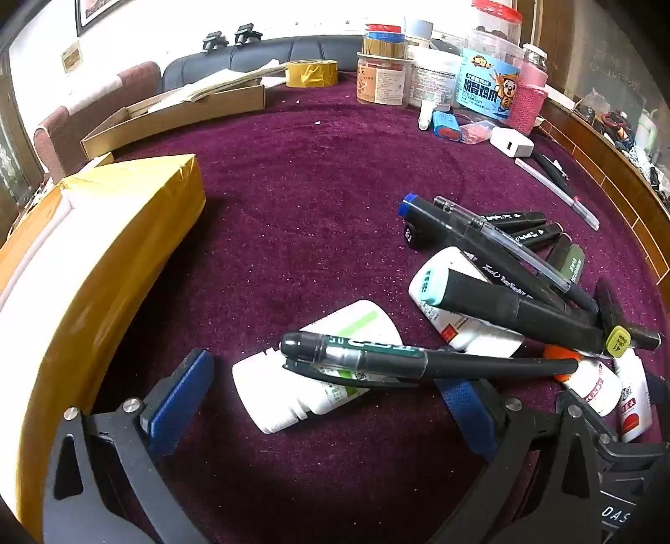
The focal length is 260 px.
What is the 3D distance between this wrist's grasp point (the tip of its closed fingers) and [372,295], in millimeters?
35

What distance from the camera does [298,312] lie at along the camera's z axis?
12.5 centimetres

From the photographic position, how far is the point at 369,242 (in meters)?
0.152

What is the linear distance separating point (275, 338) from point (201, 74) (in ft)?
5.158

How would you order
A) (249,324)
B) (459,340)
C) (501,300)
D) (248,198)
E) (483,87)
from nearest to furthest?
(501,300) → (459,340) → (249,324) → (248,198) → (483,87)

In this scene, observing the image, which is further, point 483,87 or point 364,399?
point 483,87

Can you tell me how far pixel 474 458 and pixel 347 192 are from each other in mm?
183

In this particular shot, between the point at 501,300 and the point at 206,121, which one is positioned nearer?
the point at 501,300

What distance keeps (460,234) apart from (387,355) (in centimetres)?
7.8

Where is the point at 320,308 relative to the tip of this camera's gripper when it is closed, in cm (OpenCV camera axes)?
(-0.1, -1.8, -0.4)

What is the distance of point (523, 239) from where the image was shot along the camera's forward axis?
0.136 m

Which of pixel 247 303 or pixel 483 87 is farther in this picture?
pixel 483 87

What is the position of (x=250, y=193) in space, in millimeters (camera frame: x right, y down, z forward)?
(-55, -62, 183)

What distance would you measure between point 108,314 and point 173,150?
0.792ft

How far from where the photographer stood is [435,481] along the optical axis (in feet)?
0.246

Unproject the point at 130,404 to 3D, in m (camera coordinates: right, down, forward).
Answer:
(-0.066, 0.045, 0.062)

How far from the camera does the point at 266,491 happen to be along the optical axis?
2.96 inches

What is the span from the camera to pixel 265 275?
13.8cm

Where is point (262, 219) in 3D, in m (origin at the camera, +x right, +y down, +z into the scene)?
(-0.039, -0.036, 0.165)

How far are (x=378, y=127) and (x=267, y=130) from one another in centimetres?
12.9

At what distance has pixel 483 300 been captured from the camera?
0.234 feet

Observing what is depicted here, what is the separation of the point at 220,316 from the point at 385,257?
0.097 metres

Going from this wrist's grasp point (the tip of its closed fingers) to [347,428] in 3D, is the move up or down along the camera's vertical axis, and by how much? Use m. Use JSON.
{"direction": "down", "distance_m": 0.028}

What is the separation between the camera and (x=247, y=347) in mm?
114

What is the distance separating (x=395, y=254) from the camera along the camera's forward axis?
0.147 meters

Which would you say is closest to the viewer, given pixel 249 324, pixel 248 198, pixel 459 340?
pixel 459 340

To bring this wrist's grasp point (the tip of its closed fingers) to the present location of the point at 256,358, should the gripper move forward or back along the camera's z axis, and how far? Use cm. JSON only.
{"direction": "back", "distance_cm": 4.6}
